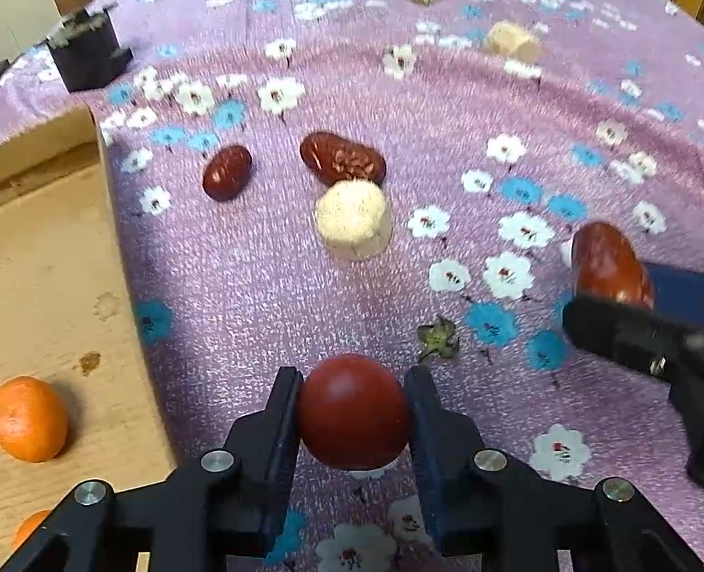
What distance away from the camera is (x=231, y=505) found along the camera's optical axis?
7.2 centimetres

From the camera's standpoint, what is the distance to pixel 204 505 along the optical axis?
67mm

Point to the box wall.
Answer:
(122, 257)

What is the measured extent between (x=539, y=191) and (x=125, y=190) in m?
0.226

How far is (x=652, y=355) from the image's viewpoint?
92 mm

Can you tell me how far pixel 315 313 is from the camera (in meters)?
0.174

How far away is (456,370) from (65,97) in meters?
0.344

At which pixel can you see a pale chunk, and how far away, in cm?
[354,222], 17.1 cm

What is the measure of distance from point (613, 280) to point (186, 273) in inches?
6.74

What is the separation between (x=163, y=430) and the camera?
11.5cm

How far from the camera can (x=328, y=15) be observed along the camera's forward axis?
319 mm

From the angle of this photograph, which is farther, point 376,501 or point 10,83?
point 10,83

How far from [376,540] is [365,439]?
0.055 metres

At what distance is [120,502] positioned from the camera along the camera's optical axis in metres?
0.069

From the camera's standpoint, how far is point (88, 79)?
0.873ft

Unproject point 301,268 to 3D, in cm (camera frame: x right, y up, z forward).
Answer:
(-2.2, 0.7, 18.5)

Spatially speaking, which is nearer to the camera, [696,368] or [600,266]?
[696,368]

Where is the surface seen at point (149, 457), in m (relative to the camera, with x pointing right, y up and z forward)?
(-0.075, -0.064, 0.139)

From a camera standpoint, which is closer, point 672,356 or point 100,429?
point 672,356
